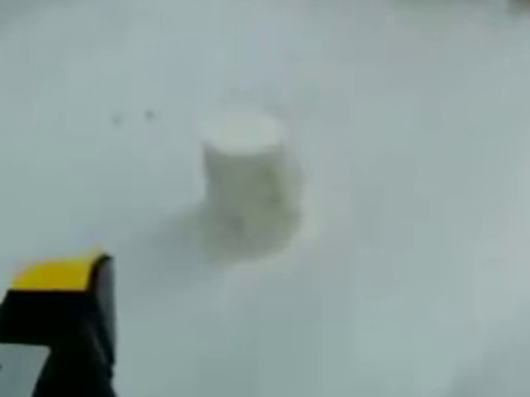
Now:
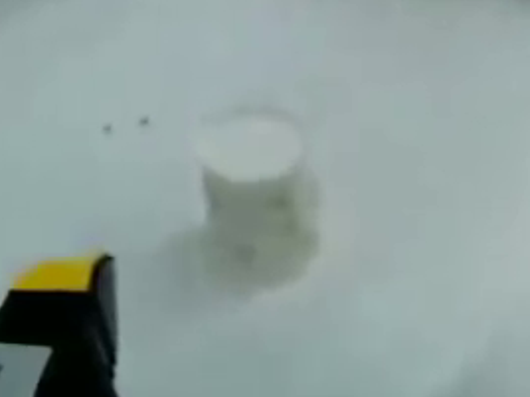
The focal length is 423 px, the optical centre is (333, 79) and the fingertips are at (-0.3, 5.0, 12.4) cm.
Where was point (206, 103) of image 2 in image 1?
[205, 103]
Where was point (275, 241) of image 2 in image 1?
[270, 233]
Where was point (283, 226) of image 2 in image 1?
[278, 218]
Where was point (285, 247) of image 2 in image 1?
[280, 239]
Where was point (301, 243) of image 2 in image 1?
[295, 235]
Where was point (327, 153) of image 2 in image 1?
[318, 151]
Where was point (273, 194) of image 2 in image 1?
[268, 188]
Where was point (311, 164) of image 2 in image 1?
[303, 161]
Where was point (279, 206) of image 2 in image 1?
[274, 200]
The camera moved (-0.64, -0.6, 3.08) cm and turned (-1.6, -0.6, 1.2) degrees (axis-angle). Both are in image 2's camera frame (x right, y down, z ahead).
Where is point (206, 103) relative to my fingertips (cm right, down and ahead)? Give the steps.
Same point in image 1: (205, 103)
Lens distortion: small
Corrected for the turn = (205, 103) rotated by (1.6, 0.6, -1.2) degrees = (210, 94)
Parallax in y = 94 - 103 = -9 px, too small to triangulate
Estimated depth ≈ 34.8 cm
Right of the camera ≈ -10.8 cm
Down from the camera ≈ 2.1 cm
Offset = (right, down, depth) - fingertips = (-10.8, 2.1, 34.8) - (-0.3, 5.0, 12.4) = (-10.5, -2.9, 22.4) cm
Between the fingers? no
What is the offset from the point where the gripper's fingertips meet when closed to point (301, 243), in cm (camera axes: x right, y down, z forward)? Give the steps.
Same point in image 1: (295, 235)
Lens distortion: too large to triangulate
Estimated depth ≈ 21.8 cm
Right of the camera ≈ -1.8 cm
Down from the camera ≈ 9.0 cm
Offset = (right, down, depth) - fingertips = (-1.8, 9.0, 21.8) - (-0.3, 5.0, 12.4) = (-1.5, 4.0, 9.4) cm
Between the fingers? no
